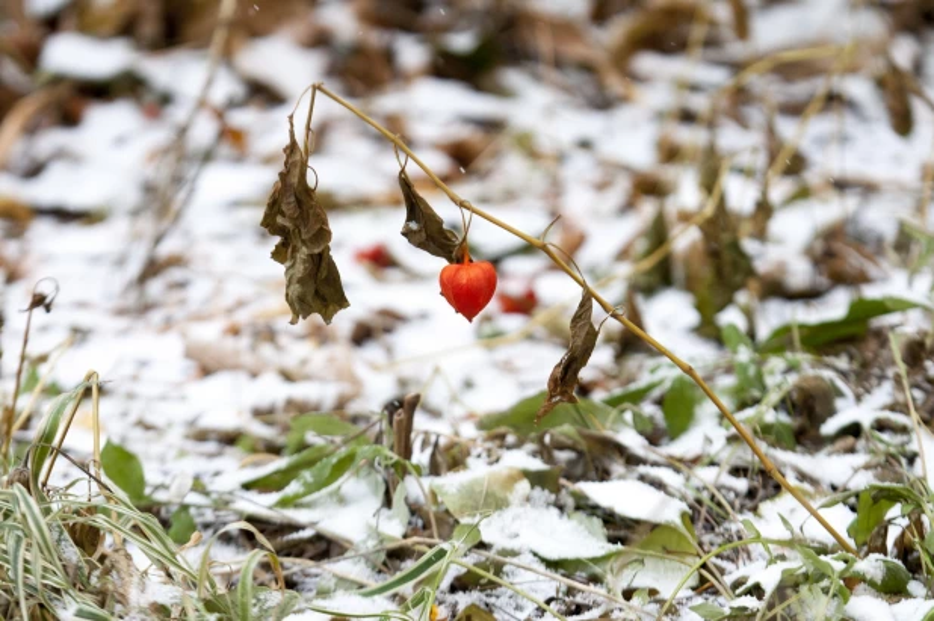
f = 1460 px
> Roughly how far is the red berry-like fruit at (469,286) from the withered hanging leaf at (303,240) in the actual scene?
A: 0.927 m
B: 0.227 m
C: 0.112 m
D: 0.458 m
C
> Which sits in front relative to the camera, point (828,328) or the withered hanging leaf at (303,240)?
A: point (828,328)
B: the withered hanging leaf at (303,240)
B
> Estimate the distance from the camera to the red berry-like fruit at (469,286).
A: 0.954 m
B: 3.971 m
C: 0.467 m
D: 1.946 m
A
